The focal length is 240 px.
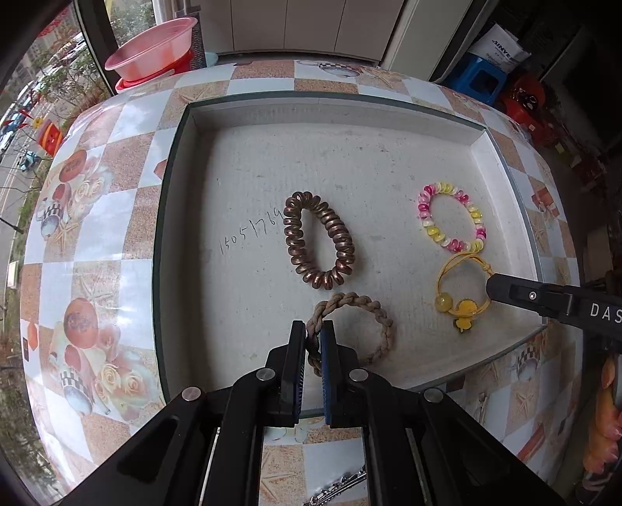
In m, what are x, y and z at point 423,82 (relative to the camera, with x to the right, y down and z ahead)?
(0.148, -0.248, 0.228)

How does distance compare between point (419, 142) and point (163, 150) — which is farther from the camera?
point (419, 142)

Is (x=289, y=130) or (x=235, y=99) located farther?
(x=289, y=130)

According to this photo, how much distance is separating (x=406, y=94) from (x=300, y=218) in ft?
0.706

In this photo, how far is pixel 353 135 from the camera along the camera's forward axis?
183 millimetres

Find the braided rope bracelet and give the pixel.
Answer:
(373, 324)

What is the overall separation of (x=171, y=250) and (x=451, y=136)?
273 millimetres

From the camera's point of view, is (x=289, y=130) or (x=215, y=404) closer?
(x=215, y=404)

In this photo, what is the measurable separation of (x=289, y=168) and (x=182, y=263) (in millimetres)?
101

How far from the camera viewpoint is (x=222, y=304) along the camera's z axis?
0.456ft

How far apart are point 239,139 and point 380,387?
0.631ft

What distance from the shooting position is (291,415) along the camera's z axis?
6.7 centimetres

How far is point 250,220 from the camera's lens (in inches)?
6.02

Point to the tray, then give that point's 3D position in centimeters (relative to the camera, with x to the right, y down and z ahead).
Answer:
(175, 242), at (-8.6, -1.5, 13.3)

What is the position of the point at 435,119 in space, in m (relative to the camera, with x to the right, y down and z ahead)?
(0.117, -0.140, 0.176)

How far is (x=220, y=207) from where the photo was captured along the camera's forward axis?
0.153m

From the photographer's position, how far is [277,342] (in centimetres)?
13.8

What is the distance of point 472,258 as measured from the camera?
0.528 ft

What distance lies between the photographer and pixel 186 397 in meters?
0.063
